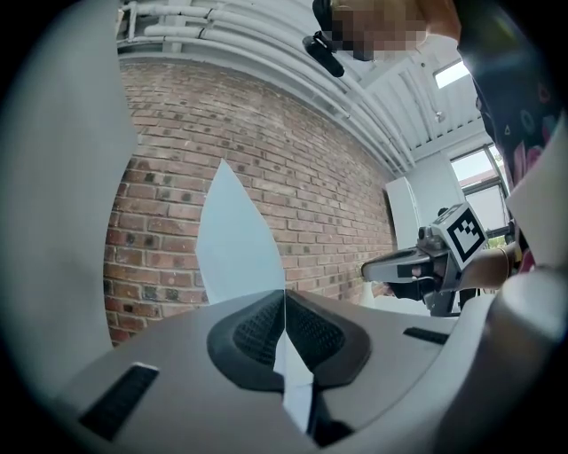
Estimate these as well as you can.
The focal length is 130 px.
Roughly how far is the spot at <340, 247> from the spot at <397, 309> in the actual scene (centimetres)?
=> 64.3 centimetres.
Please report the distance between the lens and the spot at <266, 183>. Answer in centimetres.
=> 65.4 centimetres.
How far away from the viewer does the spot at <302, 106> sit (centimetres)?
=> 106.3 centimetres.
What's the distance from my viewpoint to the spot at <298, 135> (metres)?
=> 0.891 metres.
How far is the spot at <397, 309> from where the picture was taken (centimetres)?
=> 69.8 centimetres.
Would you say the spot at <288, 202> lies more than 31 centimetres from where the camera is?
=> Yes.
